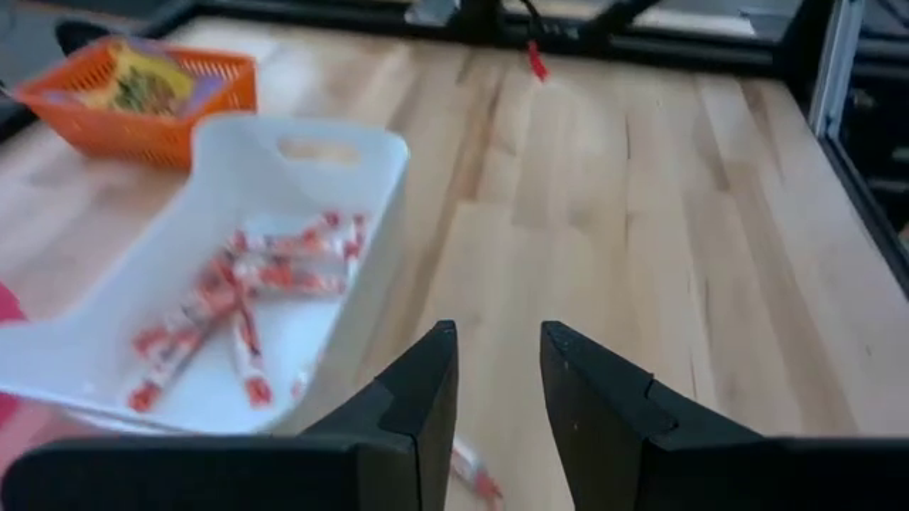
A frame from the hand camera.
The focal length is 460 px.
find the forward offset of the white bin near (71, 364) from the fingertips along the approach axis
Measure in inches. 3.6 in
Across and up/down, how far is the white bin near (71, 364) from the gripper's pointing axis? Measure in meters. Left 0.196 m, down 0.066 m
